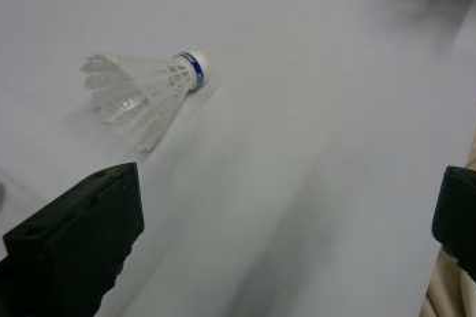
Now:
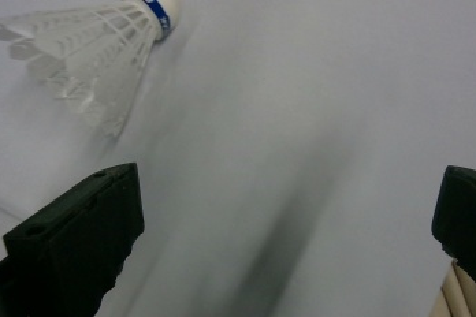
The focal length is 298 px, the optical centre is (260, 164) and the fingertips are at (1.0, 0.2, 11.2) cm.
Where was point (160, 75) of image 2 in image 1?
[189, 115]
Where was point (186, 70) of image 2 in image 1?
[210, 113]
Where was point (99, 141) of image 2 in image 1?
[131, 156]
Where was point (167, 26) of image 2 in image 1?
[201, 80]
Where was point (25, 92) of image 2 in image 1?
[82, 115]
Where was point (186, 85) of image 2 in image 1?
[209, 123]
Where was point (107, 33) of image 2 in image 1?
[159, 75]
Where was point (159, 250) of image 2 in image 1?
[162, 255]
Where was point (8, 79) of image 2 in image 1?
[73, 104]
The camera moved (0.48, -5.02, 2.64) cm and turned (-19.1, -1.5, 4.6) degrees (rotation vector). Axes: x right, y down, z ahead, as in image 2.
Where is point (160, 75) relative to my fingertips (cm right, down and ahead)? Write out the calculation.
In image 1: (189, 115)
Lens distortion: small
With the camera's turn undone = (189, 115) rotated by (19.1, 1.5, -4.6) degrees = (181, 10)
Disparity in y = 10 − 75 = -65 px
Pixels from centre = 10 − 164 = -154 px
Depth = (focal length × move down − pixels from centre × move ahead) ÷ disparity = (298 × (-5.02) − (-154) × 2.64) ÷ (-65) = (-1495.96 − (-406.56)) ÷ (-65) = -1089.4 ÷ (-65) = 16.8 cm
Right of the camera = (x − centre x) × depth ÷ focal length = (160 − 260) × 16.8 ÷ 298 = -5.6 cm
Down from the camera = (y − centre y) × depth ÷ focal length = (75 − 164) × 16.8 ÷ 298 = -5.0 cm
From the fingertips = (right, down, depth) − fingertips = (-5.6, -5.0, 16.8) − (1.0, 0.2, 11.2) = (-6.6, -5.2, 5.6) cm
If I closed now, would that point be between the fingertips? no
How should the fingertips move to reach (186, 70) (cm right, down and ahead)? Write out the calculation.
In image 1: (210, 113)
Lens distortion: small
With the camera's turn undone = (210, 113) rotated by (19.1, 1.5, -4.6) degrees = (204, 5)
Disparity in y = 5 − 70 = -65 px
Pixels from centre = 5 − 164 = -159 px
Depth = (focal length × move down − pixels from centre × move ahead) ÷ disparity = (298 × (-5.02) − (-159) × 2.64) ÷ (-65) = (-1495.96 − (-419.76)) ÷ (-65) = -1076.2 ÷ (-65) = 16.6 cm
Right of the camera = (x − centre x) × depth ÷ focal length = (186 − 260) × 16.6 ÷ 298 = -4.1 cm
Down from the camera = (y − centre y) × depth ÷ focal length = (70 − 164) × 16.6 ÷ 298 = -5.2 cm
From the fingertips = (right, down, depth) − fingertips = (-4.1, -5.2, 16.6) − (1.0, 0.2, 11.2) = (-5.1, -5.4, 5.4) cm
If I closed now, would that point be between the fingertips? no
